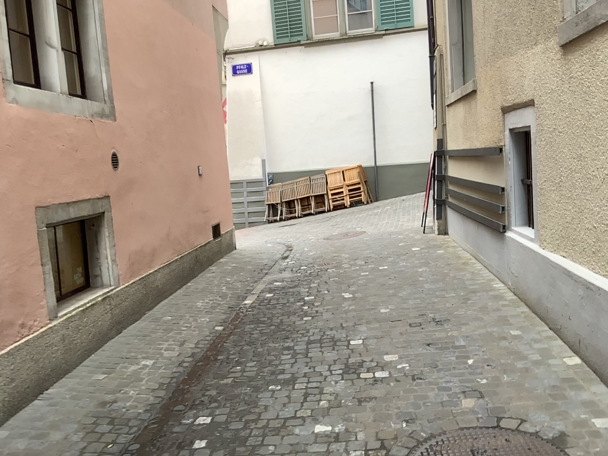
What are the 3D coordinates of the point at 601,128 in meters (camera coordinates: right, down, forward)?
(1.63, -0.55, 3.30)

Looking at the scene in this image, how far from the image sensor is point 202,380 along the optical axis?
411 cm

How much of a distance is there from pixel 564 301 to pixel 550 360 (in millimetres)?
425

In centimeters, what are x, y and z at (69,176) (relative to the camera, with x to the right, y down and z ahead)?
(-171, -37, 442)

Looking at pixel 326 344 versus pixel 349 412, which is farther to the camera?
pixel 326 344

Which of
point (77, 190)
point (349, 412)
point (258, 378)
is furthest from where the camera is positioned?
point (77, 190)

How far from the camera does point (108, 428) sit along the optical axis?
3457 mm

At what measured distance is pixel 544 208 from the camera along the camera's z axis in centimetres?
435

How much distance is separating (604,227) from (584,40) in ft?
3.57

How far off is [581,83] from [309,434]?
2544 millimetres

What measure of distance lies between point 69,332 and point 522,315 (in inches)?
134

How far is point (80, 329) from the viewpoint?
14.8ft

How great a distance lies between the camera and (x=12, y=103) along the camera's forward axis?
150 inches

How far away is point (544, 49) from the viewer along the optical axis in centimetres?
410

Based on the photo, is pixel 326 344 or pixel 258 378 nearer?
pixel 258 378

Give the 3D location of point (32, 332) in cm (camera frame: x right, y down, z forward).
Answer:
(-174, 67, 387)

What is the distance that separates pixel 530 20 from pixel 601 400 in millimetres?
2694

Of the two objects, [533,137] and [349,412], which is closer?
[349,412]

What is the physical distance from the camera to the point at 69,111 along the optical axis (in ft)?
15.0

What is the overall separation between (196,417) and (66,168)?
2080mm

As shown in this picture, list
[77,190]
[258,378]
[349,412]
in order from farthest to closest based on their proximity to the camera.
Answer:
1. [77,190]
2. [258,378]
3. [349,412]

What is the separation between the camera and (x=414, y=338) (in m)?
4.50

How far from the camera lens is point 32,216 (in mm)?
3896
